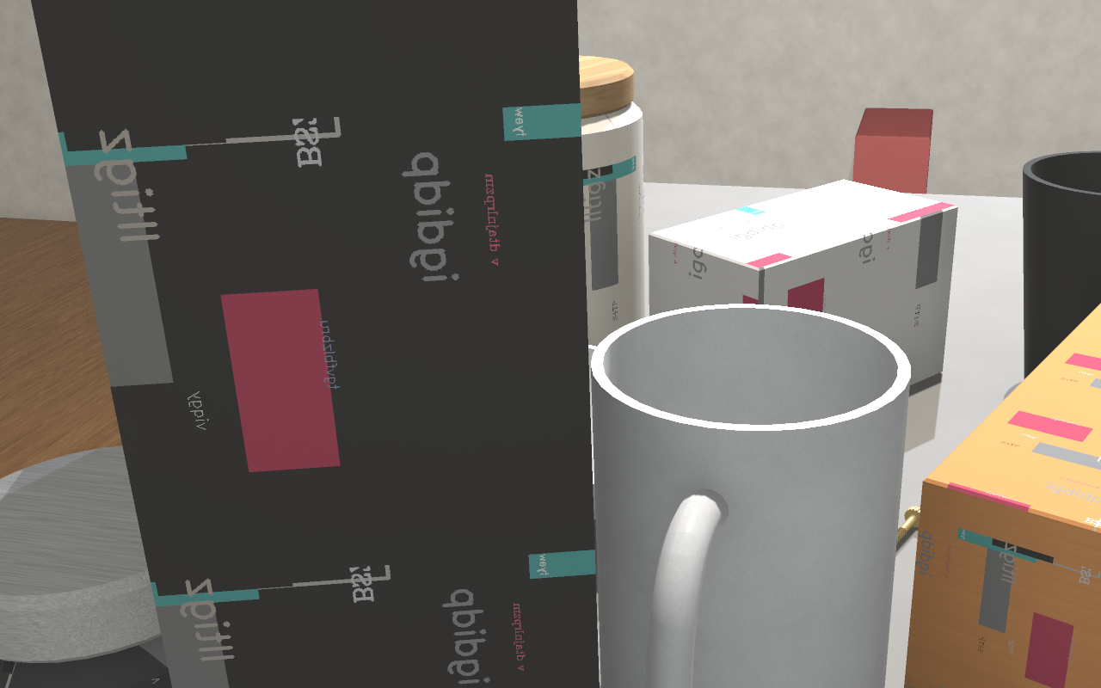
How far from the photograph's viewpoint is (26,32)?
355.6 cm

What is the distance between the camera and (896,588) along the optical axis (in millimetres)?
384

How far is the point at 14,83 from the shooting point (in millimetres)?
3641

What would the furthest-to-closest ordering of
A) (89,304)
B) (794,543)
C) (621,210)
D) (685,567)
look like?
(89,304)
(621,210)
(794,543)
(685,567)

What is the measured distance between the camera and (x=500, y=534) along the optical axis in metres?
0.147

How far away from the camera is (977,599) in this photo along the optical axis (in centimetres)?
30.9

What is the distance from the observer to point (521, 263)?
0.133 m

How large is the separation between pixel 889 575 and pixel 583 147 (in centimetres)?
23.9

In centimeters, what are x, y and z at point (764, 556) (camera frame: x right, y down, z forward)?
(4.9, 4.9, 27.0)

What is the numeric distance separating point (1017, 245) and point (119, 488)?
589 millimetres

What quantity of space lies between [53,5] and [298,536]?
0.066 metres

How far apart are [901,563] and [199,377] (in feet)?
1.031

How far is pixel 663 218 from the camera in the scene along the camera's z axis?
780 millimetres

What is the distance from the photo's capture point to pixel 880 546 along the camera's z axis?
28.4 centimetres

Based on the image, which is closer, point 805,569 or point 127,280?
point 127,280

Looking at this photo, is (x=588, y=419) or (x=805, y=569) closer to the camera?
(x=588, y=419)

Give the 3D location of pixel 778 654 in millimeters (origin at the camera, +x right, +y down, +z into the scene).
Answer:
(55, 74, 281)

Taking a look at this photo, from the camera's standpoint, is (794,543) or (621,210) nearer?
(794,543)

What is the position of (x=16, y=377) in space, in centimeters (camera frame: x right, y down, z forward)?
(-118.8, 7.6, 261.1)

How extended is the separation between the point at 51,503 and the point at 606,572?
0.442ft

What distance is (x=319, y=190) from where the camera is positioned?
0.422 feet

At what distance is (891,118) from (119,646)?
268.7cm

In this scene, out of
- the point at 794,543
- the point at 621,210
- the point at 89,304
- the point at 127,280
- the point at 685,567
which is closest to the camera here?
the point at 127,280
